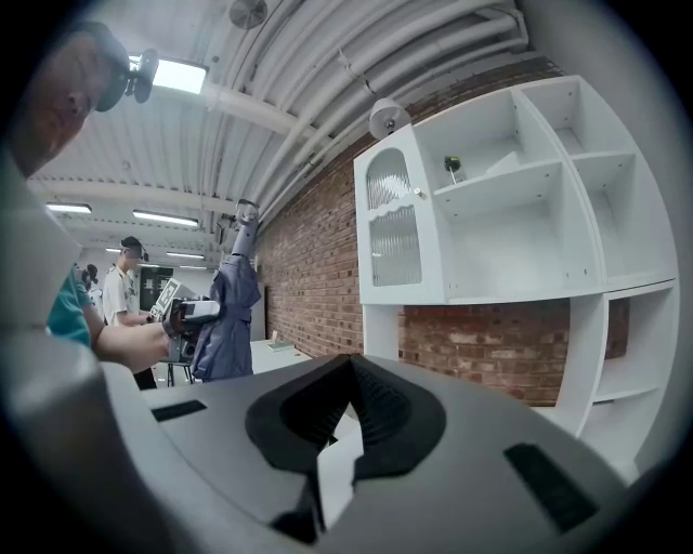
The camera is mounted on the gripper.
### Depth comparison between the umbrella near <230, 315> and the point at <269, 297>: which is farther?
When the umbrella near <230, 315> and the point at <269, 297> are compared by camera distance, the farther is the point at <269, 297>.

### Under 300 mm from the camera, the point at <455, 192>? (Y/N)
N

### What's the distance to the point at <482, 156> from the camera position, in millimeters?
The camera sees the point at <482, 156> at a depth of 425 mm.

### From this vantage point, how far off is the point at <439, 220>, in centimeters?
Along the camera's viewing axis, the point at <439, 220> is 42.6 cm out.

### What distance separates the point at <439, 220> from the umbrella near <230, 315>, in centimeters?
The real-world distance between the point at <439, 220> and the umbrella near <230, 315> is approximately 54.3 cm.

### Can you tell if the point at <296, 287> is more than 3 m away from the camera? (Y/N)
N

